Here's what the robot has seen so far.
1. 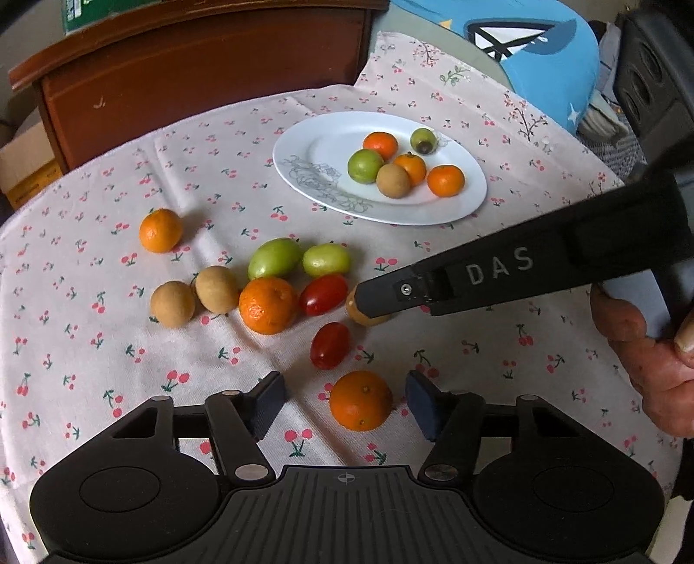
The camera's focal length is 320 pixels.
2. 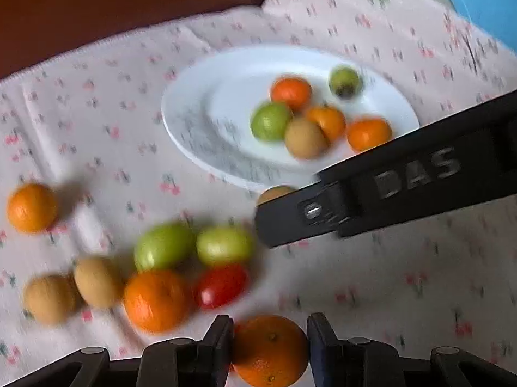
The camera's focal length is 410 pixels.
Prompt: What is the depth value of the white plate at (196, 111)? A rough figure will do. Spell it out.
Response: Thirty centimetres

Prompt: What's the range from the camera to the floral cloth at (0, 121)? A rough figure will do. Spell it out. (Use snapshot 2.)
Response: Twenty-nine centimetres

